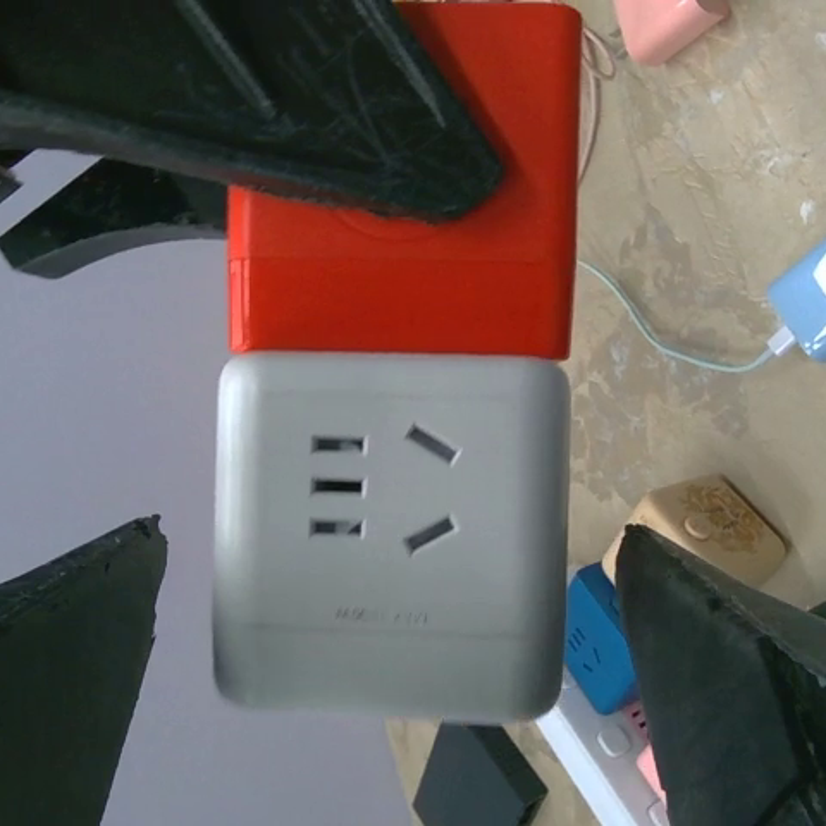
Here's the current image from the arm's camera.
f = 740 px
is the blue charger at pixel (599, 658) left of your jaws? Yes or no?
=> No
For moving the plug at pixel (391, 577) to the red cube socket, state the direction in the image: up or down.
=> up
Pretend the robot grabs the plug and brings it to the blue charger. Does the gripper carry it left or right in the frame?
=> right
